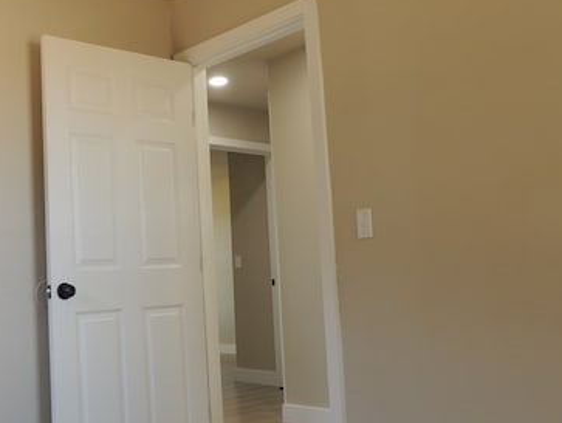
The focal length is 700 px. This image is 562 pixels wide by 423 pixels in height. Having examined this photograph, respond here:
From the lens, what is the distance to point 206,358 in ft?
11.9

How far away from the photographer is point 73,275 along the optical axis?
3124 mm

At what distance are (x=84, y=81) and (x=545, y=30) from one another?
2006 mm

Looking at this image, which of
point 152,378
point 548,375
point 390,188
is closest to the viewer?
point 548,375

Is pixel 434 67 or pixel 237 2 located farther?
pixel 237 2

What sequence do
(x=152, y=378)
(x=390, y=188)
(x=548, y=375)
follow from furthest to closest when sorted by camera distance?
(x=152, y=378), (x=390, y=188), (x=548, y=375)

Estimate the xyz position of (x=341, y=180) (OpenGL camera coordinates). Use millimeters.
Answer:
(253, 132, -3019)

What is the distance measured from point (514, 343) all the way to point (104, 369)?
1780mm

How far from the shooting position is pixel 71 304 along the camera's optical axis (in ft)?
10.2

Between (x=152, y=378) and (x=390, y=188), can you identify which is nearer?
(x=390, y=188)

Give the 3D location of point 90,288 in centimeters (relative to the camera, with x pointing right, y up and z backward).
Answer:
(-88, -36, -317)

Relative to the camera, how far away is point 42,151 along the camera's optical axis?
3248 mm

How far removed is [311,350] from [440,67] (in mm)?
2502

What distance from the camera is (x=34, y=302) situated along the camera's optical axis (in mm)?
3147

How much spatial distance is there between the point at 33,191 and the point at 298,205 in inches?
80.5

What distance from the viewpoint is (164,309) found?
3.45 meters

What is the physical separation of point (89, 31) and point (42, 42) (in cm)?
40

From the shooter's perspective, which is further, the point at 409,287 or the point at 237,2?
the point at 237,2

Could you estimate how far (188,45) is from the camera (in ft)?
12.5

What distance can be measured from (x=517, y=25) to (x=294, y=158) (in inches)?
94.2

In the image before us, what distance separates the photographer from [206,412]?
3.57 metres

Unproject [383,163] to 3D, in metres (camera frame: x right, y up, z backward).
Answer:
(0.41, 0.19, -2.88)

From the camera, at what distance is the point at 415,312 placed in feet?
9.05
